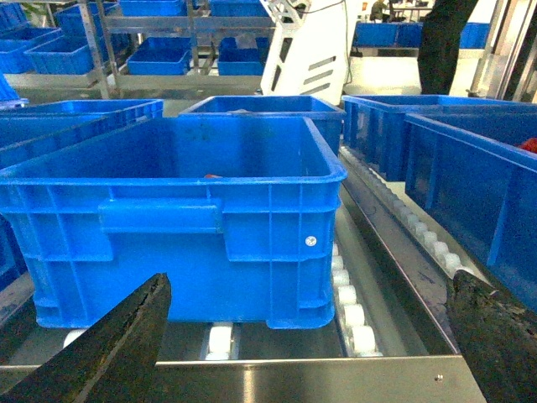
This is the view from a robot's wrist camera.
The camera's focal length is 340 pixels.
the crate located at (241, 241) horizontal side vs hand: left
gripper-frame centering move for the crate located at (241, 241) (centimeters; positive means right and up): -4, -11
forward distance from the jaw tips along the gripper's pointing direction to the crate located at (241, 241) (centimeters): 17
